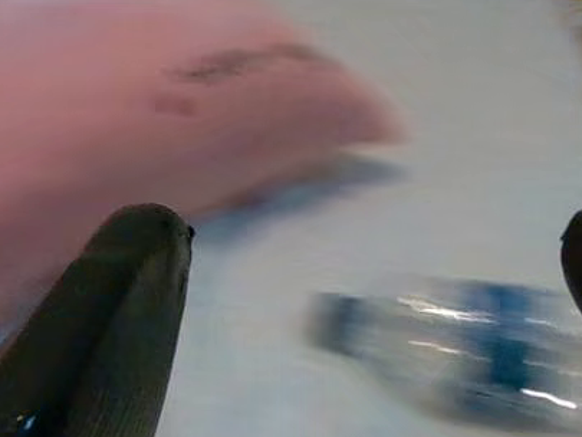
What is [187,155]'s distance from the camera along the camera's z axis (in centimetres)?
32.6

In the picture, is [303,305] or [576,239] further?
[303,305]

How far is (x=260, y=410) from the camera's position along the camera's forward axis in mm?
278

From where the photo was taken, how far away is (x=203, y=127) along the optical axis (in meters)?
0.327

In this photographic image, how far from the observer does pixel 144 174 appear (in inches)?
12.30

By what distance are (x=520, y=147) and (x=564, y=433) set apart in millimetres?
277

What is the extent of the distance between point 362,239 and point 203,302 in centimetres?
10.9

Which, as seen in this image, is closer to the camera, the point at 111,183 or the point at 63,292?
the point at 63,292

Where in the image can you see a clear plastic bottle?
(483, 354)

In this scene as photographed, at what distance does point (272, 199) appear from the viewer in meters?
0.415

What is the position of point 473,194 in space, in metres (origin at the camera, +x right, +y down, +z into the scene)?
(0.134, -0.017, 0.421)

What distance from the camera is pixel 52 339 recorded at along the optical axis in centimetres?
6.6

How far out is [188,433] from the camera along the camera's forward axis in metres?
0.271

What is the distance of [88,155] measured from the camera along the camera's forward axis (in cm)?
29.2

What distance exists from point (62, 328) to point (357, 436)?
0.736 feet

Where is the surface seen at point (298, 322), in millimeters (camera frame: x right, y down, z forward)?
(4, 55, 317)

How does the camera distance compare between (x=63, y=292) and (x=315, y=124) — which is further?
(x=315, y=124)

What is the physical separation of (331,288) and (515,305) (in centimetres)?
10.7
